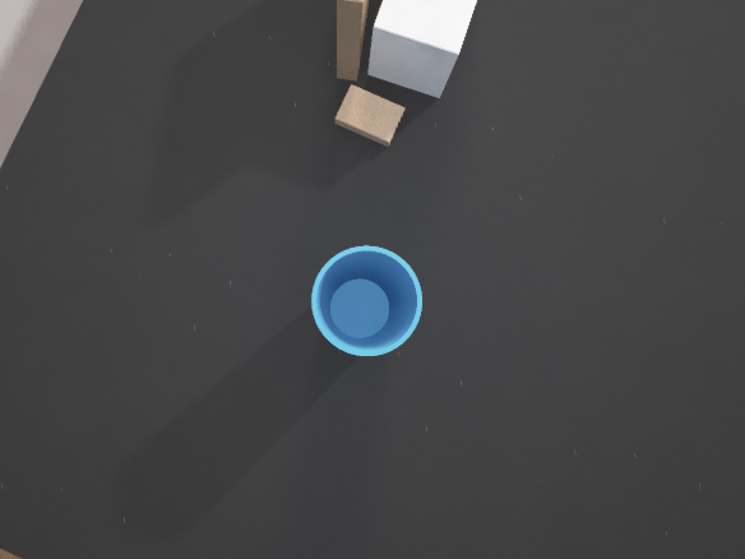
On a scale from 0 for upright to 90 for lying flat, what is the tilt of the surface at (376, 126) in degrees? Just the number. 89
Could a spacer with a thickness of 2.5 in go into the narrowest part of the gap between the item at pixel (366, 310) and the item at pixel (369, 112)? Yes.
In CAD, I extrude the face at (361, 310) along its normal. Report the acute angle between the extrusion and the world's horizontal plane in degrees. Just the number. 90
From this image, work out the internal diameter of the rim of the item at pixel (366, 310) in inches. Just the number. 2.7
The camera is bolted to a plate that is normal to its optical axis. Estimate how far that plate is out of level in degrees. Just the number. 8
